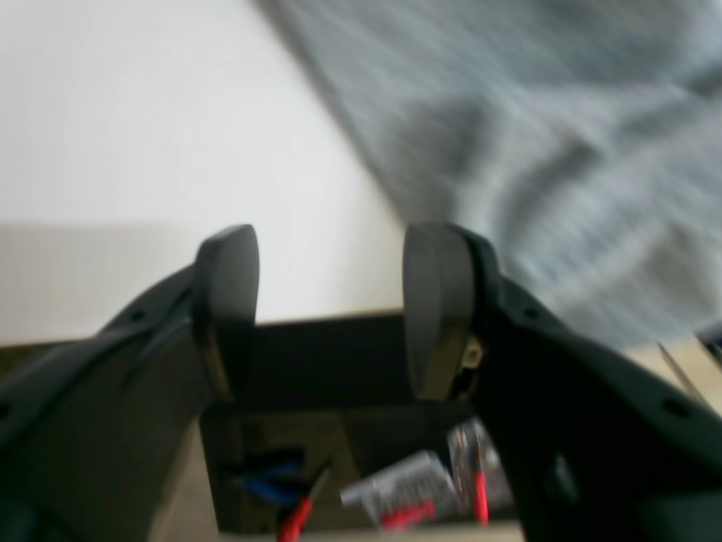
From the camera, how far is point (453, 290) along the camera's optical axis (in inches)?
3.36

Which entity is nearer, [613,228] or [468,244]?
[468,244]

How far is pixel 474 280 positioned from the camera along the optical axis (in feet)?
0.282

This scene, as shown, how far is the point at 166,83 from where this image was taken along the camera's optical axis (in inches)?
6.30

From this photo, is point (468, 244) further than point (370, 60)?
No

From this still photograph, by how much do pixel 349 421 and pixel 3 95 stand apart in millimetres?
509

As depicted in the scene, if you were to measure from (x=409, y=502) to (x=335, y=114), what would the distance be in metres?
0.603

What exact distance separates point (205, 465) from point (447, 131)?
60.3 centimetres

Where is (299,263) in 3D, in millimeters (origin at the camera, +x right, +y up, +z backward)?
(-28, 3, -185)

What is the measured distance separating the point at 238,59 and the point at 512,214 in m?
0.131

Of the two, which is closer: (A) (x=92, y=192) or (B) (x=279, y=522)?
(A) (x=92, y=192)

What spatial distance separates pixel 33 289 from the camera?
0.613 ft

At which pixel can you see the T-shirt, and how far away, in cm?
(568, 150), 18.0 cm

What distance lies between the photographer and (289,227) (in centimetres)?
18.0

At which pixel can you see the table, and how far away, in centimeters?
(41, 150), 16.7 centimeters

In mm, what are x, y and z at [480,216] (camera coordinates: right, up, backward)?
(52, 24, -182)

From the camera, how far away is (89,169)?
0.558ft

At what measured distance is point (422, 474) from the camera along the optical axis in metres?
0.589

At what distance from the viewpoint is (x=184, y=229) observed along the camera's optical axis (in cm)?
17.9
